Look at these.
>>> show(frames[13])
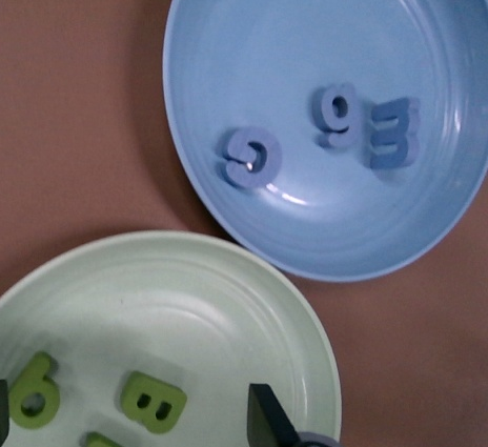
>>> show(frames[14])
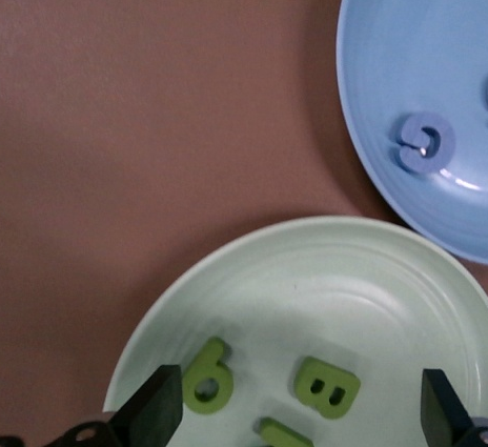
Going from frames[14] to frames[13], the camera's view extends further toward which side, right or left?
Right.

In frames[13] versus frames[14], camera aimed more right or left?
Right.

